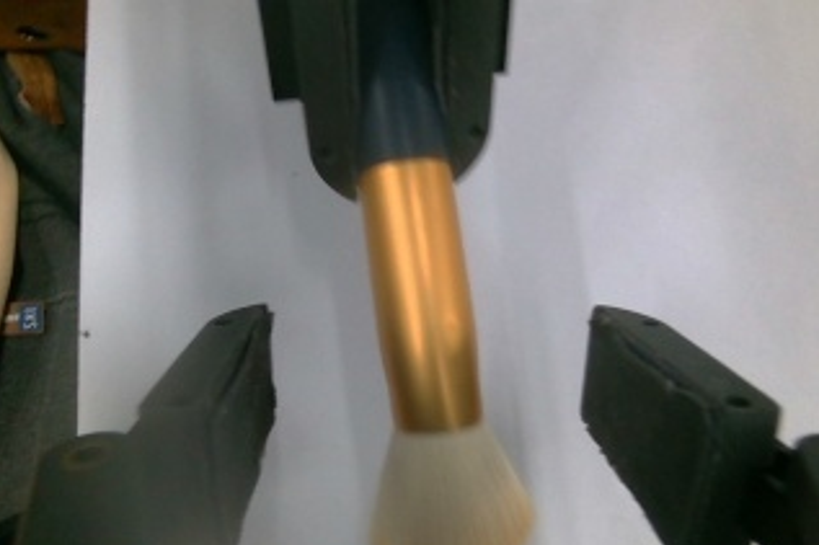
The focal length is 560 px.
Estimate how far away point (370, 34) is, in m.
0.084
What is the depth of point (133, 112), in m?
0.171
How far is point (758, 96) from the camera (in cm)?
15.2
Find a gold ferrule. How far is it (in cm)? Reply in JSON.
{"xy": [409, 197], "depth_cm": 9.2}
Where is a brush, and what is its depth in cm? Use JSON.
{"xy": [453, 517], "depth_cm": 9.3}
